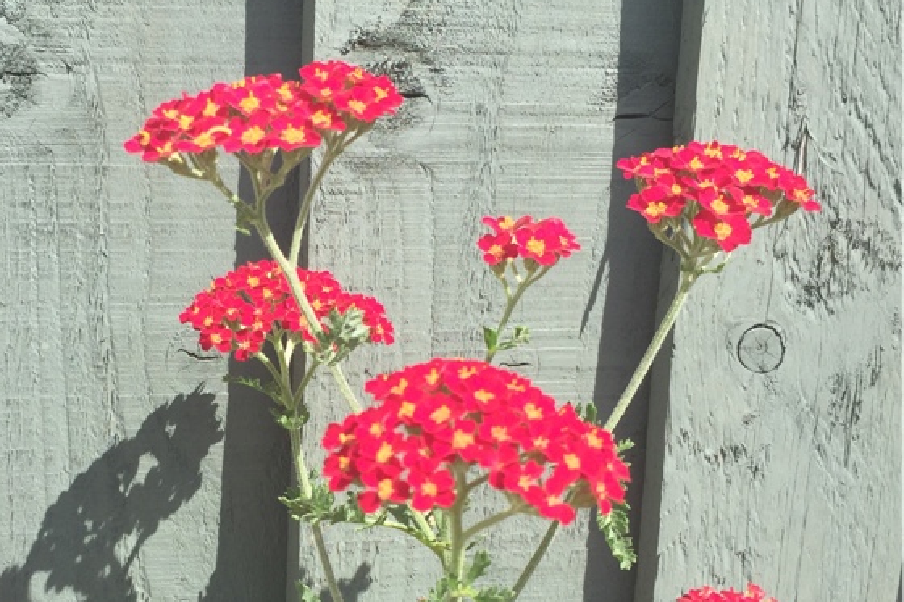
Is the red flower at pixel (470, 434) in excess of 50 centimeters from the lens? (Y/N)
N

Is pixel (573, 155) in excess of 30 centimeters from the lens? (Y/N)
Y

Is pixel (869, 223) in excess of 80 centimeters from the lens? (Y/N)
N

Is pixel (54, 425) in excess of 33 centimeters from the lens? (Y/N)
Y

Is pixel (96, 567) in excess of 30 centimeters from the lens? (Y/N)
Y

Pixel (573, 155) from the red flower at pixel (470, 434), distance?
It comes to 15.0 centimeters.

